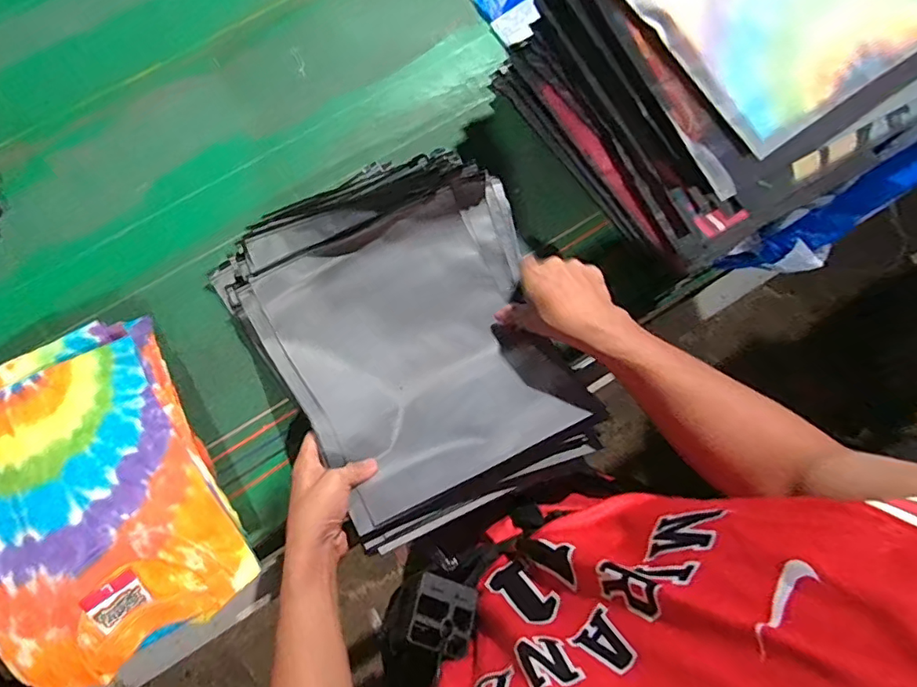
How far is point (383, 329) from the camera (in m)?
0.536
